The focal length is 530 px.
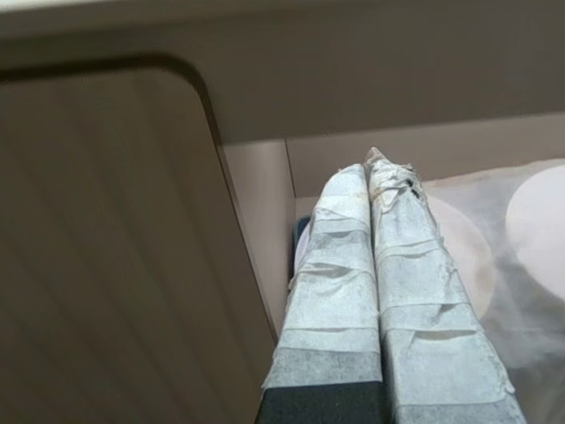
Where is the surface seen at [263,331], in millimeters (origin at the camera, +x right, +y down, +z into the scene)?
(-16, 104, 462)

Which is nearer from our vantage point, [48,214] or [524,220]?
[48,214]

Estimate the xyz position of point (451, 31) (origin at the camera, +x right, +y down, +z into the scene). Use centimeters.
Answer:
(8.5, -9.0, 25.6)

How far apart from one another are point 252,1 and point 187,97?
2.54 inches

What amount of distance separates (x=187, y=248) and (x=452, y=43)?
0.220 meters

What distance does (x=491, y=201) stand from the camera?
0.681m

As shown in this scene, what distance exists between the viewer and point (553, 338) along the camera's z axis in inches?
22.20

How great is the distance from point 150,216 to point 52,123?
0.084 m

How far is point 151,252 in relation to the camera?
378mm

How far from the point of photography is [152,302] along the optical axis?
16.78 inches

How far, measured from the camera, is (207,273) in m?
0.398

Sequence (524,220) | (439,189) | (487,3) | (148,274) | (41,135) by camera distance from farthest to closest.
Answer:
(439,189) > (524,220) > (148,274) > (41,135) > (487,3)

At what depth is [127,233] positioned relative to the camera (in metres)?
0.363

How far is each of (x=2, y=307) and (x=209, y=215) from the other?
7.96 inches

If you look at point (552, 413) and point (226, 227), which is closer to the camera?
point (226, 227)

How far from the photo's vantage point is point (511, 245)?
61.7cm

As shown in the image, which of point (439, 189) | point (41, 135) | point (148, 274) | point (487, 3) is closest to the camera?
point (487, 3)

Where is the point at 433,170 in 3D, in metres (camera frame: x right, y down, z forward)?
(0.232, -0.064, 0.793)

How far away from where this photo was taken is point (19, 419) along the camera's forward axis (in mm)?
597

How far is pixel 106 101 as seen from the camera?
286 millimetres

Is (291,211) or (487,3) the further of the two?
(291,211)

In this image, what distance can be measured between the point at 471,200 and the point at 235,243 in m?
0.430

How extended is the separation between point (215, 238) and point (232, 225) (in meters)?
0.018
